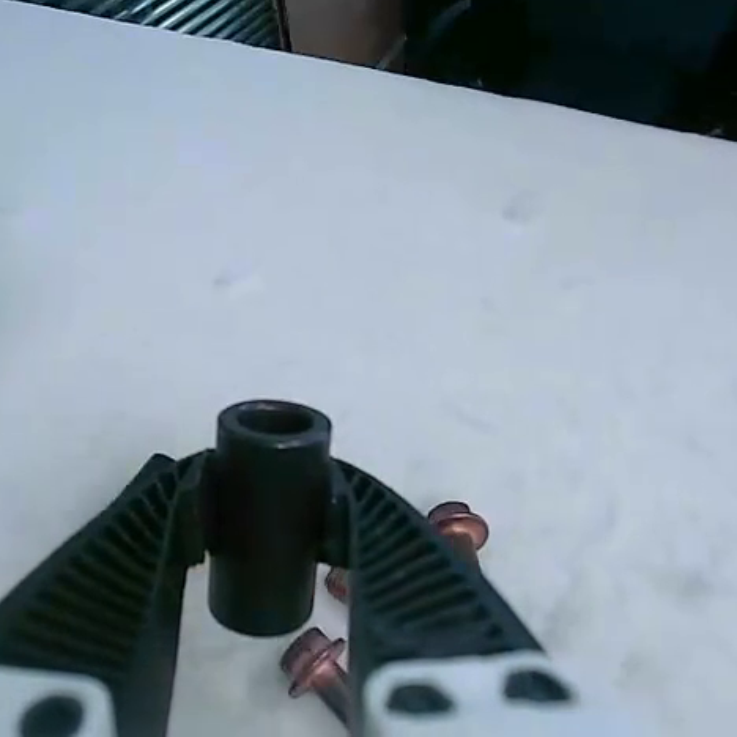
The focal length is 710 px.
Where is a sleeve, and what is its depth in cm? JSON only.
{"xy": [270, 509], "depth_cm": 11.7}
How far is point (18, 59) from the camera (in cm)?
48.0
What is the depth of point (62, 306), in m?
0.311
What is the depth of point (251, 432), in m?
0.115
